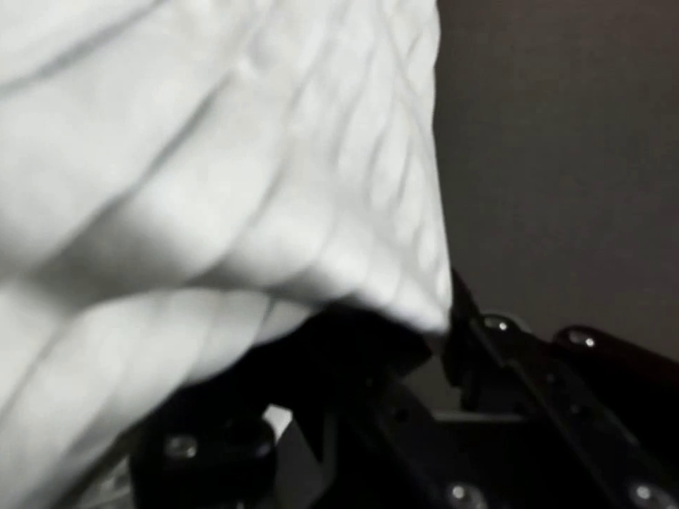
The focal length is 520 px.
| the point at (x=449, y=292) minus the point at (x=414, y=406) depth (cm) | 4.5 |
| point-to-point distance the point at (x=108, y=454)–the point at (x=131, y=474) (cm) | 0.6 |
| the point at (x=267, y=436) to the point at (x=414, y=406) dist (cm) | 2.7 |
